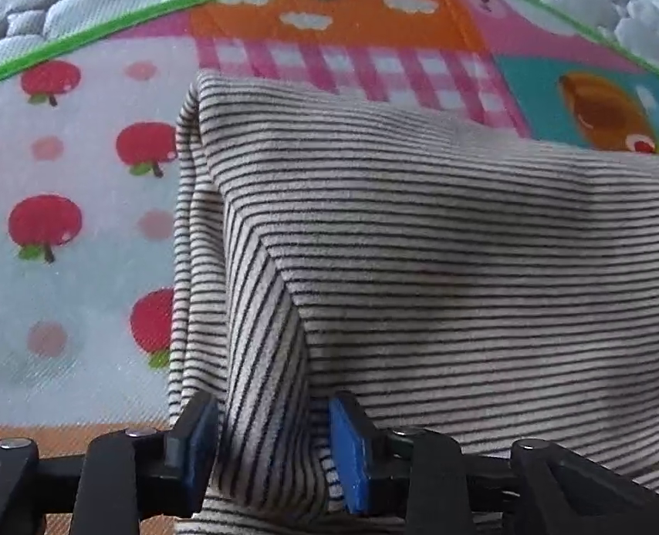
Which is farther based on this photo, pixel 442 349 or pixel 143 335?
pixel 143 335

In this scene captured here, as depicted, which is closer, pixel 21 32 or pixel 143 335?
pixel 143 335

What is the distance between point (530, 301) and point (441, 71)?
0.191 meters

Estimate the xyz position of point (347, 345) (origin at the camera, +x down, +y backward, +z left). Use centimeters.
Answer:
(2.0, -14.7, -0.5)

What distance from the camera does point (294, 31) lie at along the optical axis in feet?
1.019

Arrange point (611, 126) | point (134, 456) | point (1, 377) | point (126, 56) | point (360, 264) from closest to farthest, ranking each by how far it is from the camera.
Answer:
point (134, 456) < point (360, 264) < point (1, 377) < point (126, 56) < point (611, 126)

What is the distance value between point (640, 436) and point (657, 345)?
0.127 ft

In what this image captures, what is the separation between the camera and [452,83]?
32.7 cm

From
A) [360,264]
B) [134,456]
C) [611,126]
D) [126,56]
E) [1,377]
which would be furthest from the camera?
[611,126]

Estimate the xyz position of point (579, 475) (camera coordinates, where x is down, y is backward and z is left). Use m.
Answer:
(0.037, -0.092, -0.045)

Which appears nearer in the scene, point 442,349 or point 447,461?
point 447,461

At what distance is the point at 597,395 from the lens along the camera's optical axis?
0.607ft

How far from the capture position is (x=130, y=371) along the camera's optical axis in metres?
0.191

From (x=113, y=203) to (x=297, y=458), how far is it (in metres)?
0.139

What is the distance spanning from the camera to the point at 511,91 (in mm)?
338

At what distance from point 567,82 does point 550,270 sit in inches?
8.87

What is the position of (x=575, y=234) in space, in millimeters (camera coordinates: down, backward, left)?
(-12, -208, -95)

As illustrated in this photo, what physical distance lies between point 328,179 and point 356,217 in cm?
1.3

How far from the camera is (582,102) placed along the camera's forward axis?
1.169 ft

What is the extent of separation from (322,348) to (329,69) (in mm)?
203

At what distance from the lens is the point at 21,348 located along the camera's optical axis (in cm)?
18.0

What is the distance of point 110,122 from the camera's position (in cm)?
24.3

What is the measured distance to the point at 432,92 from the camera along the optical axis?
318 mm
